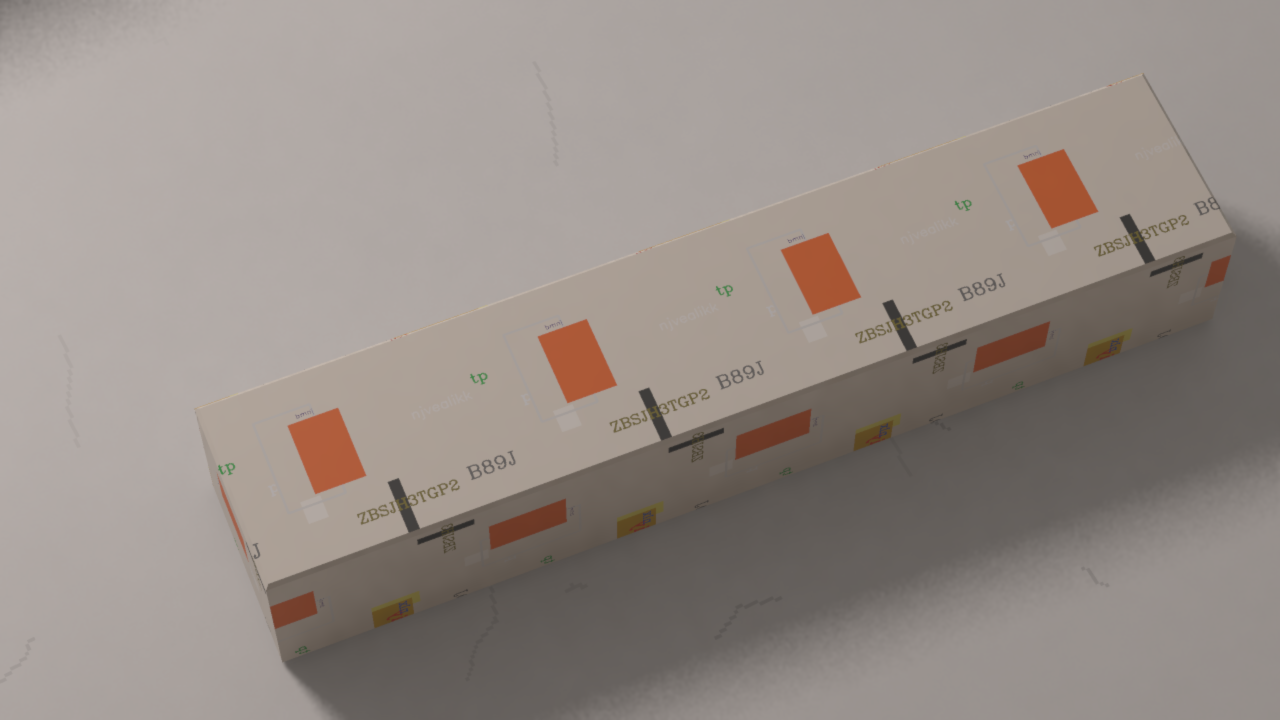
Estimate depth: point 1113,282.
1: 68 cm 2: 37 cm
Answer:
1
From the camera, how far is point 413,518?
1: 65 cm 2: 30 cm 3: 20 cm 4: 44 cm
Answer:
1
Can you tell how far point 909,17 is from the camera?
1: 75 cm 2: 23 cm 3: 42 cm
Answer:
1
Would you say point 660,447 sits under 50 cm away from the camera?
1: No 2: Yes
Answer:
1
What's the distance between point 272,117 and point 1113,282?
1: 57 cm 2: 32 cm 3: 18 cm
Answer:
3
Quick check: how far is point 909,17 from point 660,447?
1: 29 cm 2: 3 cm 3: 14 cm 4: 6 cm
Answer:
3
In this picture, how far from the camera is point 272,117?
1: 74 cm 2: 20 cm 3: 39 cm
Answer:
1
